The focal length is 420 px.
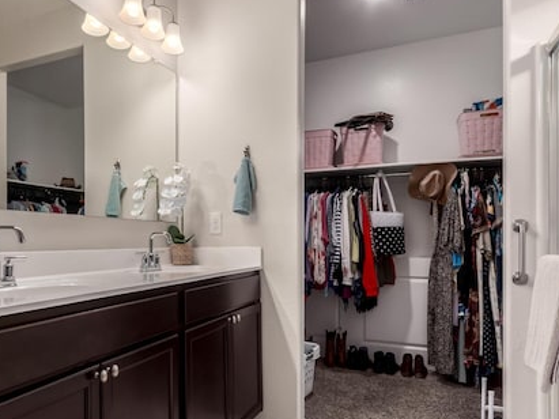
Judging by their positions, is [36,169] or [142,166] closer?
[36,169]

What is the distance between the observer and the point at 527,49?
1.94 m

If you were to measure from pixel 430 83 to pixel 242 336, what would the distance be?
257 centimetres

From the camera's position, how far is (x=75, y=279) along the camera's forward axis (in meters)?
1.59

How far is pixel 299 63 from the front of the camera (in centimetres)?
230

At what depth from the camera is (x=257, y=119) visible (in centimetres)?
232

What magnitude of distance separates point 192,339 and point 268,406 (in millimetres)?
874

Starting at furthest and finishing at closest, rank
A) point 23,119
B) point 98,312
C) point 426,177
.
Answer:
point 426,177 > point 23,119 > point 98,312

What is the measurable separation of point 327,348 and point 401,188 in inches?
56.6

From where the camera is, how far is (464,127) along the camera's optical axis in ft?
9.91

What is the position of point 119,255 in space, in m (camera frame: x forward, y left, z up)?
(1.99, 0.80, -0.23)

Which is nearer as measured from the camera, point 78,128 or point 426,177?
point 78,128

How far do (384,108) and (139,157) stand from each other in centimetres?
221

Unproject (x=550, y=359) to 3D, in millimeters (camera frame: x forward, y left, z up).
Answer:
(1370, -818, -464)

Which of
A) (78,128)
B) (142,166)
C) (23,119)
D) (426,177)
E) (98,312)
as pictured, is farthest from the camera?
(426,177)

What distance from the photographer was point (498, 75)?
11.2ft

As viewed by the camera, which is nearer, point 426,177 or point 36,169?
point 36,169

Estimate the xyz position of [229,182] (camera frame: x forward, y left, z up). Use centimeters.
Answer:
(235, 29, 15)

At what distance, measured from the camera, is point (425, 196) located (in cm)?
320

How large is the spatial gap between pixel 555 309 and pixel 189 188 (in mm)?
1781

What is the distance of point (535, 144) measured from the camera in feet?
6.25

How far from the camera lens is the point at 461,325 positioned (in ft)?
10.2

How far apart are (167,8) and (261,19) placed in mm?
576
